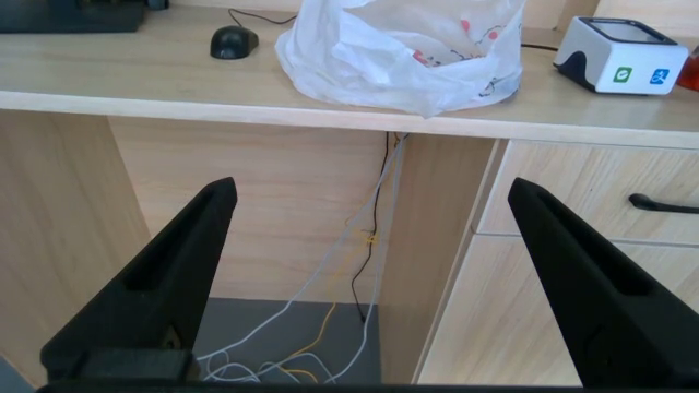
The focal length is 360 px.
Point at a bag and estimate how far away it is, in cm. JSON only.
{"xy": [391, 67], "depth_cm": 28.1}
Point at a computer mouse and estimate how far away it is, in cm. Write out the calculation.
Position in the image: (234, 39)
Endpoints: (211, 43), (258, 43)
Size in the image = 258 - 211 = 47 px
True size ≈ 6.6 cm
Distance from the camera = focal length × true size / size in the image = 360 × 6.6 / 47 = 50.6 cm
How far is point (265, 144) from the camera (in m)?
0.920
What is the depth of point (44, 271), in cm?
75.8
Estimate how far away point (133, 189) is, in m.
1.017
